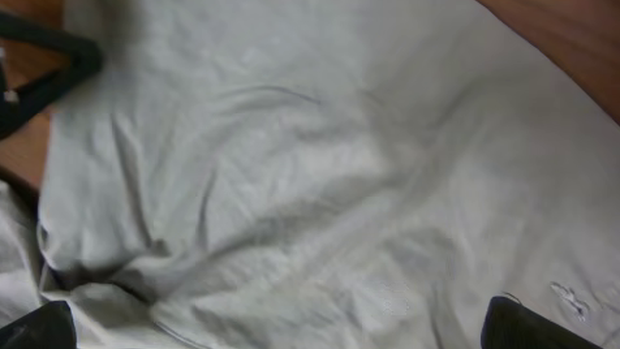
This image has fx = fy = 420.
> depth of the point at (302, 331)
It's roughly 25.3 centimetres from the lens.
> What's the depth to the point at (567, 43)?
Somewhere near 24.7 centimetres.
> Report the depth value at the point at (417, 72).
Maybe 25.3 centimetres.
